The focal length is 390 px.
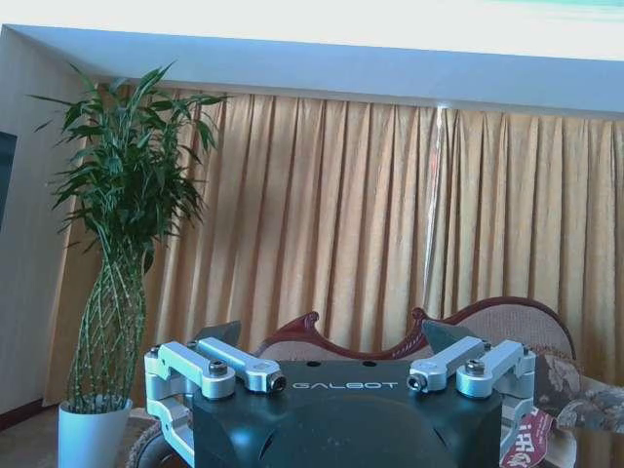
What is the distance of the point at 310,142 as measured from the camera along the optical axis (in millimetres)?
2709

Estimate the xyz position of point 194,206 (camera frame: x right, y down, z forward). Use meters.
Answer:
(-0.687, -0.190, 2.225)

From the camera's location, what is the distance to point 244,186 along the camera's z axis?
2.697 m

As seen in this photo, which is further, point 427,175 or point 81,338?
point 427,175

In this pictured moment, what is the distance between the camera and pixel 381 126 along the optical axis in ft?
8.870

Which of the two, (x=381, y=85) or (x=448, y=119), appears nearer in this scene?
(x=381, y=85)

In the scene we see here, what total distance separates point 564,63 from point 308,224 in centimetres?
167.8

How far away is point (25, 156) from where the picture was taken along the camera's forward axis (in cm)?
231.7

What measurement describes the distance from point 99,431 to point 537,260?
2748 millimetres

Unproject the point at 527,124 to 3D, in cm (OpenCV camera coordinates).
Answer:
(151.3, -80.7, 267.7)

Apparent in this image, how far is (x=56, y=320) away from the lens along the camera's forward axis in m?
2.619

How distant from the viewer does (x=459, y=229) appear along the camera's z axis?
261.7 centimetres

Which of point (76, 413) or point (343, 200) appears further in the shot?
point (343, 200)

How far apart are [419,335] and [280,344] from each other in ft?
2.399

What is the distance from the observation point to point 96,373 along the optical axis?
1937 mm

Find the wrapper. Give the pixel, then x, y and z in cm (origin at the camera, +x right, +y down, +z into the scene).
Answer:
(531,440), at (34.9, 32.1, 60.5)

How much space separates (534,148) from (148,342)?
9.558ft

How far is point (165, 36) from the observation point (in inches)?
78.73
